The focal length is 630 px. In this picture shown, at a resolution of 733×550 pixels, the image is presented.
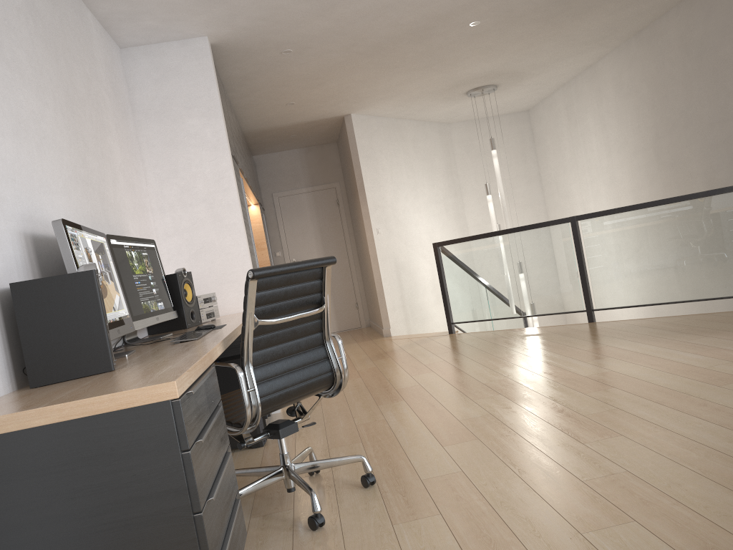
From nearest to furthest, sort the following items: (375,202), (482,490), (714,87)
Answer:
(482,490), (714,87), (375,202)

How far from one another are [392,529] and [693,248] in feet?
13.8

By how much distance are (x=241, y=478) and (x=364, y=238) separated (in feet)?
16.4

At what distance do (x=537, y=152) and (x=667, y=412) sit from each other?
6.99 metres

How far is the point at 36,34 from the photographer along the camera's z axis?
276 cm

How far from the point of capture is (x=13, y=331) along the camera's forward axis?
203 centimetres

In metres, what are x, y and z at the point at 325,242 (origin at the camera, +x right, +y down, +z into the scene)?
(-0.59, -0.47, 9.12)

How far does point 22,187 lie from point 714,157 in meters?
5.48

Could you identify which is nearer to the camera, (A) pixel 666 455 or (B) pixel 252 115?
(A) pixel 666 455

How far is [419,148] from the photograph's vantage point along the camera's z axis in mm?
8599

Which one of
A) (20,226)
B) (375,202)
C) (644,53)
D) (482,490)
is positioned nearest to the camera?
(20,226)

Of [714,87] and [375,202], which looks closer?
[714,87]

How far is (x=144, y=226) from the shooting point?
4128 mm

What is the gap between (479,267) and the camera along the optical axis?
258 inches

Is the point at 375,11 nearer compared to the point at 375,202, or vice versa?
the point at 375,11

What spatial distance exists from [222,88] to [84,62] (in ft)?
5.52

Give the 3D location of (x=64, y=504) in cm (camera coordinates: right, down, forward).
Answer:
(-70, 53, 148)

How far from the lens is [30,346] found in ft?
6.32

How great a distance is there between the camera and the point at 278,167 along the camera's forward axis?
9050mm

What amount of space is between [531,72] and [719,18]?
7.30 feet

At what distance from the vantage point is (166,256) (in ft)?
14.5

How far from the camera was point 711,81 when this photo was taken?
5466 mm

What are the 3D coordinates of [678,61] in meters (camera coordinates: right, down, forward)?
(2.87, -1.97, 5.84)
